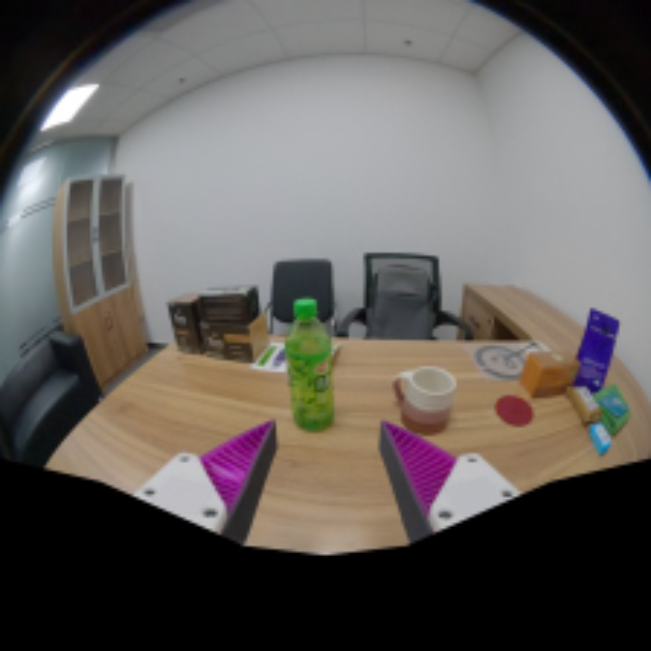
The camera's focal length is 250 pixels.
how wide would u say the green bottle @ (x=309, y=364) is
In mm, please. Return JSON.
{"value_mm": 69}

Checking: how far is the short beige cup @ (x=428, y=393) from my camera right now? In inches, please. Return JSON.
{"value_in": 14.8}

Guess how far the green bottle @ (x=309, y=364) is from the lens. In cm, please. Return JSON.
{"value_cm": 38.6}

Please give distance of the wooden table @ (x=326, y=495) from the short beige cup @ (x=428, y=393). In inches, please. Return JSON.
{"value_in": 8.8}

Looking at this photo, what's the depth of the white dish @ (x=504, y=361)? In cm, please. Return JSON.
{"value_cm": 57.4}

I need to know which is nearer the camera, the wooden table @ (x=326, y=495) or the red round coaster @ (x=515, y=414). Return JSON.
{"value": "wooden table"}

